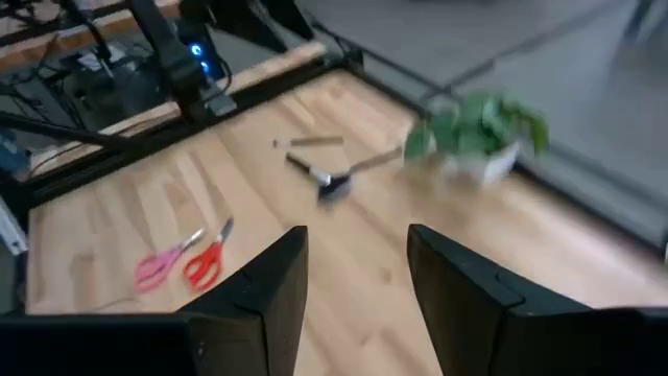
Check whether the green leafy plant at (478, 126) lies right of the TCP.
Yes
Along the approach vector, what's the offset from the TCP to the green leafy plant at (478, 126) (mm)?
Roughly 356 mm
